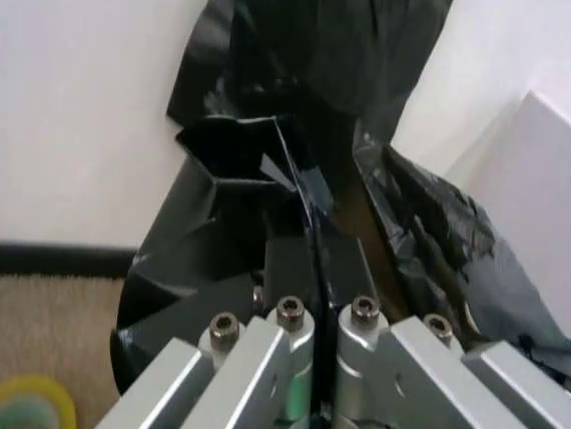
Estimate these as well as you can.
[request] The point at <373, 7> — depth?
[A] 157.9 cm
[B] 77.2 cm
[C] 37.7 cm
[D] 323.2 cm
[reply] C
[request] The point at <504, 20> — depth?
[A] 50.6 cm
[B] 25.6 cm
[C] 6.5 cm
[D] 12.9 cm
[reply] A
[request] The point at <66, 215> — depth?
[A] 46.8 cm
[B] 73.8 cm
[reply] A
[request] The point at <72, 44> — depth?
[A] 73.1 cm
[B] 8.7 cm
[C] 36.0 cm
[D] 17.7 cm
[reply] C
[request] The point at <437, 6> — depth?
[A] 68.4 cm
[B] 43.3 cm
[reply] B
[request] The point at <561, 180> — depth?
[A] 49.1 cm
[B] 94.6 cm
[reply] A
